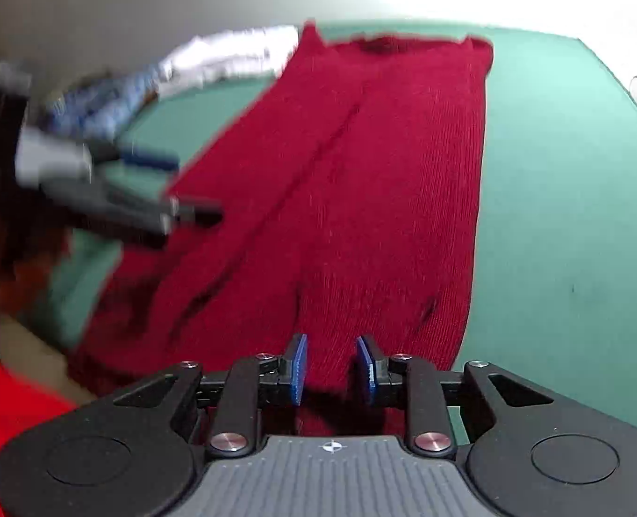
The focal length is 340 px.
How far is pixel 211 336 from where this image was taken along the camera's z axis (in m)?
0.17

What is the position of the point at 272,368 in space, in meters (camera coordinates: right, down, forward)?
(-0.013, 0.032, 0.097)

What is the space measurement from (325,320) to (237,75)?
461 mm

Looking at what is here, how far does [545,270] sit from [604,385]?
0.08 metres

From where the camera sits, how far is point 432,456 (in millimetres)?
54

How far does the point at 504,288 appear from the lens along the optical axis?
18.5cm

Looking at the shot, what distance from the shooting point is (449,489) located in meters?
0.04

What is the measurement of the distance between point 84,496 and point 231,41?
0.64m

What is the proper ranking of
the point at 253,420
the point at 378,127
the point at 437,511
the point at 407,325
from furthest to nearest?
the point at 378,127 → the point at 407,325 → the point at 253,420 → the point at 437,511

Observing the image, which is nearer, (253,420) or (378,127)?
(253,420)

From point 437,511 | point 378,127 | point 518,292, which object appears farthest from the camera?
point 378,127

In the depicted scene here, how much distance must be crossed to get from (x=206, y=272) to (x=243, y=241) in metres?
0.03

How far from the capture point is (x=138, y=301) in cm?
19.0

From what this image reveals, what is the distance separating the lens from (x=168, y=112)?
18.46 inches

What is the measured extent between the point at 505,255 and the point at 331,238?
4.55 inches

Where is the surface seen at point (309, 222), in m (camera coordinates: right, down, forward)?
(-0.005, -0.019, 0.185)

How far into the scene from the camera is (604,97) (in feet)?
1.04

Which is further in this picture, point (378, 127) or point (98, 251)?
point (98, 251)

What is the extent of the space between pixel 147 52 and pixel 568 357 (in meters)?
1.11

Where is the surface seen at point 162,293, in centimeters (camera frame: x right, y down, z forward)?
(-9.1, 2.1, 18.8)

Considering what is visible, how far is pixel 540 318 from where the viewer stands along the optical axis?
0.17m

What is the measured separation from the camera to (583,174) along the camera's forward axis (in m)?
0.23

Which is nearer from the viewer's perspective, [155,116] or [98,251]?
[98,251]
